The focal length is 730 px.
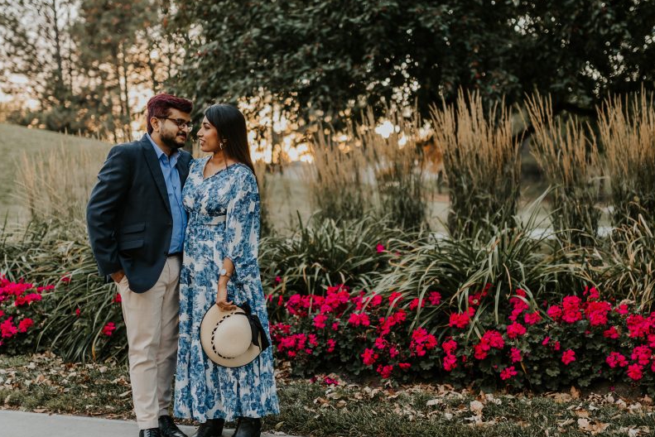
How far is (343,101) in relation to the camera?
987 cm

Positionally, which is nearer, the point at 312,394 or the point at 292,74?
the point at 312,394

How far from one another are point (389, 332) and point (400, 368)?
254 mm

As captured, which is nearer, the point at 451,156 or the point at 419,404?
the point at 419,404

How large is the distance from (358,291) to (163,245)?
1978mm

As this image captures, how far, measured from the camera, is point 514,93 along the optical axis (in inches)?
386

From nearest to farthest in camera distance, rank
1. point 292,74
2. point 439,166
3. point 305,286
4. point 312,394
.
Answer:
point 312,394 → point 305,286 → point 439,166 → point 292,74

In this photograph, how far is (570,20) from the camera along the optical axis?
9.58 meters

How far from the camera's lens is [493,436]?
3742 millimetres

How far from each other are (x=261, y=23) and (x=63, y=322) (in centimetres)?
554

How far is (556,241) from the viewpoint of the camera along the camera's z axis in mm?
5881

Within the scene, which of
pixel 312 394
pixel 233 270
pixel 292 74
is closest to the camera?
pixel 233 270

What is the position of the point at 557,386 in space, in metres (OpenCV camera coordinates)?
(1.47, 1.07, 4.59)

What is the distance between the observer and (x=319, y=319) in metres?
5.12

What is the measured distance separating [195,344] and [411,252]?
2.25 m

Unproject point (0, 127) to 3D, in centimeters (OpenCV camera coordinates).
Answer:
(-844, -234, 1911)

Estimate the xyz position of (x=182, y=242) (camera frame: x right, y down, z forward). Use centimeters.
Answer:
(-78, 13, 396)

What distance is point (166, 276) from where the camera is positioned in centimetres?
387

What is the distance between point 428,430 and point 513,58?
23.8ft

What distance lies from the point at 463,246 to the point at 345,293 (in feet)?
3.05

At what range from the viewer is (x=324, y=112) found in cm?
1013

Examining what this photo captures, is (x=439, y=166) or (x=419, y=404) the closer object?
(x=419, y=404)

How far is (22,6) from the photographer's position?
30.1m
